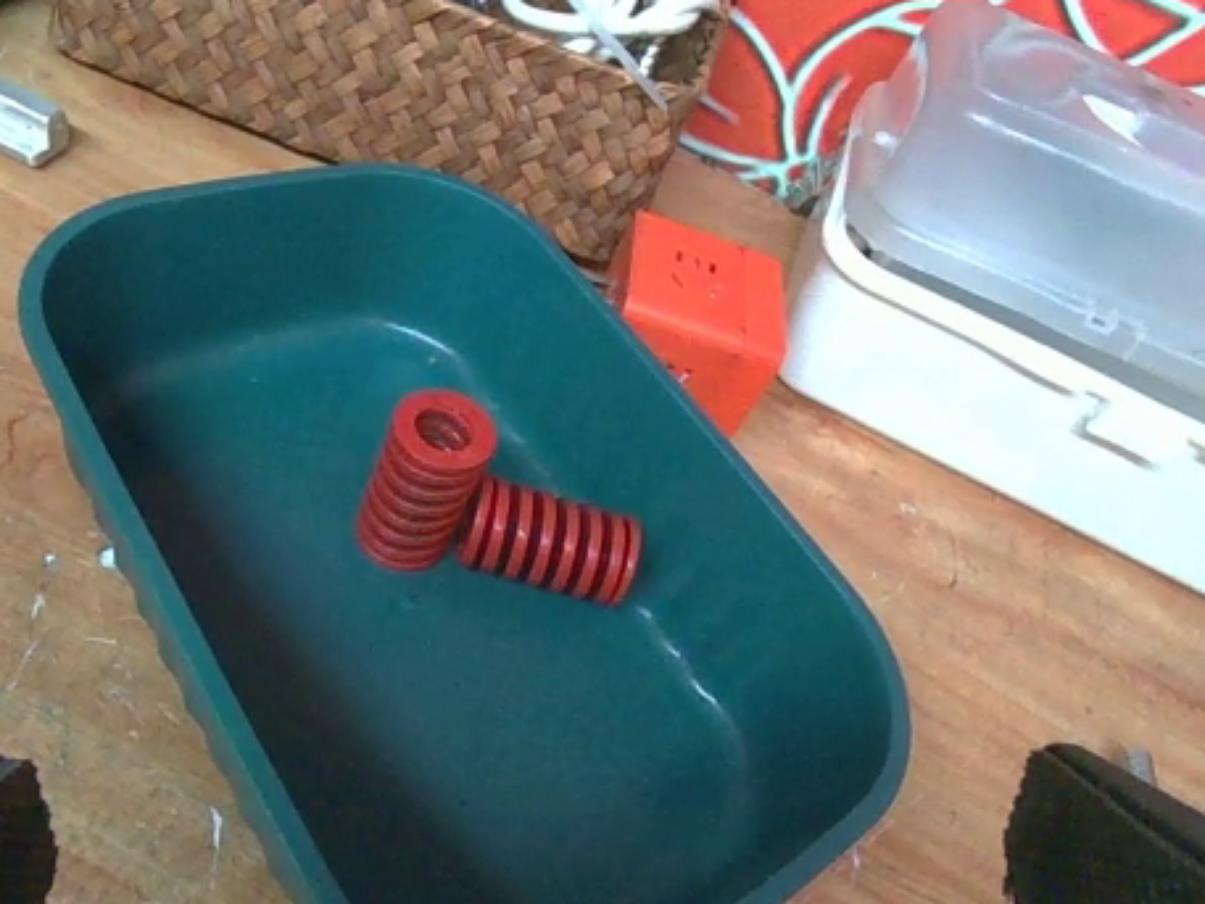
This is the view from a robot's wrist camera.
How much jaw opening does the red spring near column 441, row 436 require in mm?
27 millimetres.
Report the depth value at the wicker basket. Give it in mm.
391 millimetres.
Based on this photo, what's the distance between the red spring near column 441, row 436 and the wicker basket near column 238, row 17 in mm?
205 millimetres.
